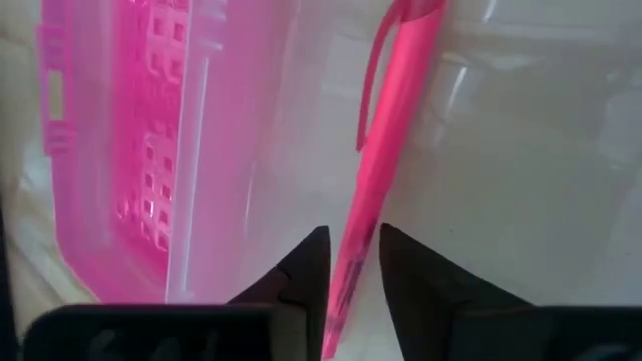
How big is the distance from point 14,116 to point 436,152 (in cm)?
33.5

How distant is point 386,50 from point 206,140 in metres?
0.09

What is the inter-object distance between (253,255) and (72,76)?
0.15 meters

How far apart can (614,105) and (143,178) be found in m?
0.19

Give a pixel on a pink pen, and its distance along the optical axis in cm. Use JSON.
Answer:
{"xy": [386, 150], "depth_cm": 10.3}

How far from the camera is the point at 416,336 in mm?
74

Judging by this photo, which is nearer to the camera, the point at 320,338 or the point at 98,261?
the point at 320,338

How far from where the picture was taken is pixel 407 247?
0.09 m

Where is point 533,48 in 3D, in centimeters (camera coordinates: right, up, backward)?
(5.2, 3.3, -8.0)

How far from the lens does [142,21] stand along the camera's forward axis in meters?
0.15

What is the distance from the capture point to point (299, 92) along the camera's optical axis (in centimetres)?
11.8

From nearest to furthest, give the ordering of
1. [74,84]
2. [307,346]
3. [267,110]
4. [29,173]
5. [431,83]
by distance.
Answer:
[307,346] → [431,83] → [267,110] → [74,84] → [29,173]

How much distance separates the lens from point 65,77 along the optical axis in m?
0.19

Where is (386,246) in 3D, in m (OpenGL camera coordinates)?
(0.019, -0.019, -0.095)

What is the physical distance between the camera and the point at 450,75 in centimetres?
9.1

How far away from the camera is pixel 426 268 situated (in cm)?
7.4

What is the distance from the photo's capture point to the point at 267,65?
0.405ft

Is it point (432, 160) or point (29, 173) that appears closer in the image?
point (432, 160)
